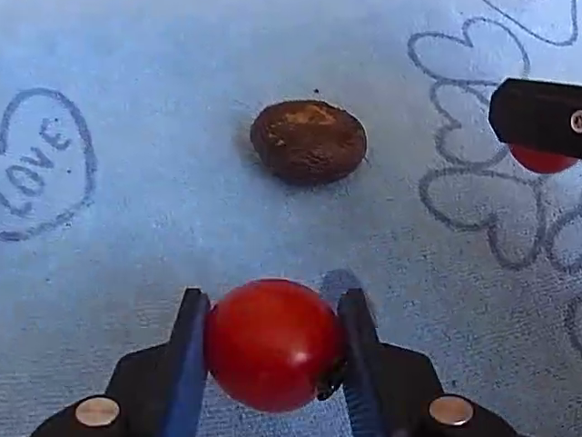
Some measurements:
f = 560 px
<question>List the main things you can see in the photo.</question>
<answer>Red tomato, wrinkled brown object, patterned blue cloth, black grippers</answer>
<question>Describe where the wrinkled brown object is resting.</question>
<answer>It is lying on the light blue cloth, to the right of the heart drawing with a word inside.</answer>
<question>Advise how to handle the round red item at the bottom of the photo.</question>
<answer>Grip gently to avoid crushing it</answer>
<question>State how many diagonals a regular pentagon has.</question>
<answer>Five</answer>
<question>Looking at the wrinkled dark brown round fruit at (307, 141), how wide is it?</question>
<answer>4.2 cm</answer>
